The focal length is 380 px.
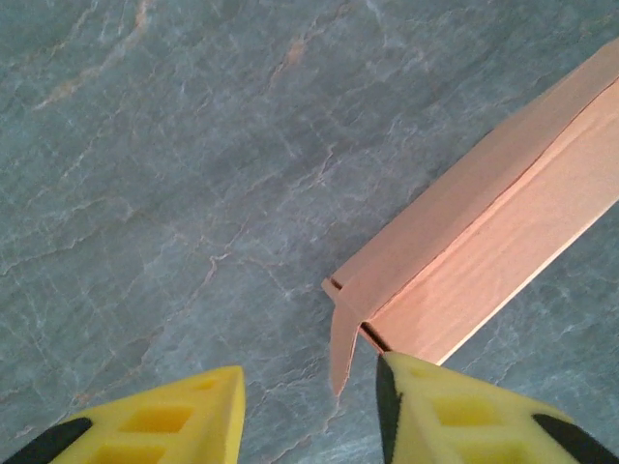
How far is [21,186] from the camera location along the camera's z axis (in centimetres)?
26.1

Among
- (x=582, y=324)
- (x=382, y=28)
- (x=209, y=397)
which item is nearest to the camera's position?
(x=209, y=397)

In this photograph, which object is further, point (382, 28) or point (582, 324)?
point (382, 28)

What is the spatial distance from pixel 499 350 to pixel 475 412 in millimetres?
194

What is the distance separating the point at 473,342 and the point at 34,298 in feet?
0.949

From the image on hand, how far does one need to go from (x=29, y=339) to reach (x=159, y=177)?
0.454 feet

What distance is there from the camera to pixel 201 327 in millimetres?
246

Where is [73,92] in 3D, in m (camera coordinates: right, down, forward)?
(-0.163, -0.099, 0.265)

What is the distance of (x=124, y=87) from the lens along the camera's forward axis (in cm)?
26.4

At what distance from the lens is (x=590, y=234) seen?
23.9 centimetres

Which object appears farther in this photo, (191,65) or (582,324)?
(191,65)

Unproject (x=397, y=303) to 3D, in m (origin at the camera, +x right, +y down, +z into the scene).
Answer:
(0.033, 0.025, 0.134)

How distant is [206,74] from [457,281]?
217mm

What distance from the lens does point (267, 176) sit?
0.830ft

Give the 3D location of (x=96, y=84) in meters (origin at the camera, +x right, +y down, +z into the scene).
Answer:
(-0.146, -0.104, 0.265)

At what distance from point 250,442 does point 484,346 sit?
0.521 ft

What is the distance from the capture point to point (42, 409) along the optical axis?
247 millimetres

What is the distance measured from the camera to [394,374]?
79 mm

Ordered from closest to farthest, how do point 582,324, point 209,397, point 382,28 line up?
point 209,397 < point 582,324 < point 382,28

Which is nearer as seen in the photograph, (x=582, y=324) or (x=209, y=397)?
(x=209, y=397)

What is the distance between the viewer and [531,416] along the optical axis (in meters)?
0.063

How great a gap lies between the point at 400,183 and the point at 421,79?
7.2 centimetres

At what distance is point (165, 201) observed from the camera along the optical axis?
0.255 m
